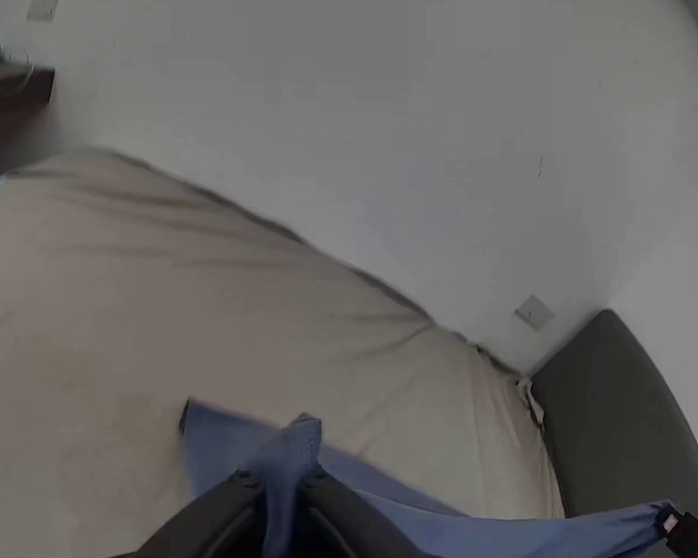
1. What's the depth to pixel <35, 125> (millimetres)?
Around 786 millimetres.
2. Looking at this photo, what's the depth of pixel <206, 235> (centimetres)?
Roughly 77.3 centimetres from the viewpoint.
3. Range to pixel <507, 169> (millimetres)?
908 millimetres.
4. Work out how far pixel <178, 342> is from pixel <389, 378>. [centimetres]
About 49.7 centimetres.
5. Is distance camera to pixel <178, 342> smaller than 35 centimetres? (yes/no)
no
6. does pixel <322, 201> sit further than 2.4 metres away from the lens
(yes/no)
no
